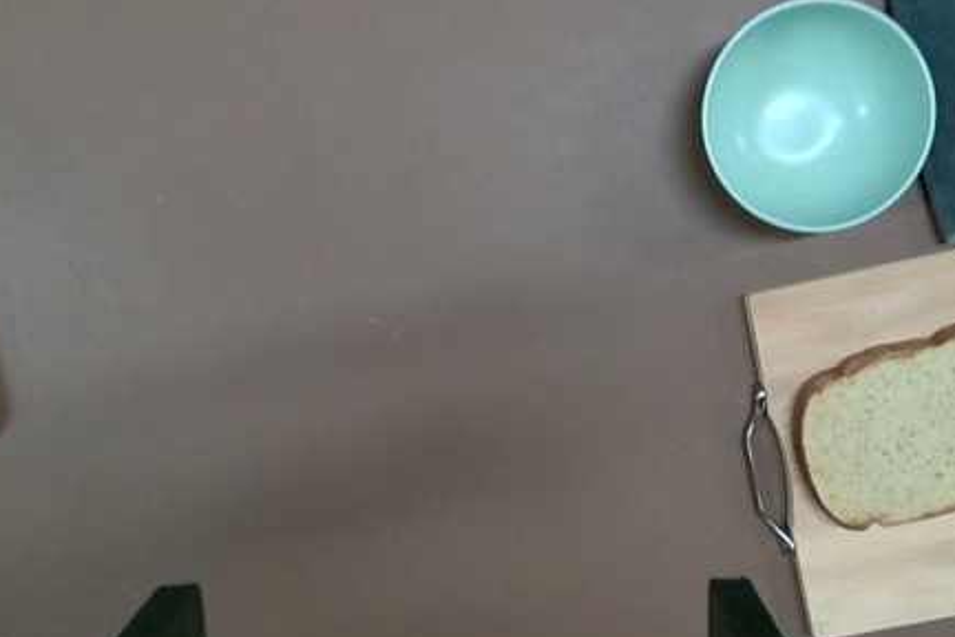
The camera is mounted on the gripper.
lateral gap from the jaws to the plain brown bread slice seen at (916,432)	262 mm to the right
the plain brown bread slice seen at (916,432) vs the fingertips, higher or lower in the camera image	higher
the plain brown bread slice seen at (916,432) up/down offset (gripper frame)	75 mm down
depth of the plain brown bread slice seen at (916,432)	527 mm
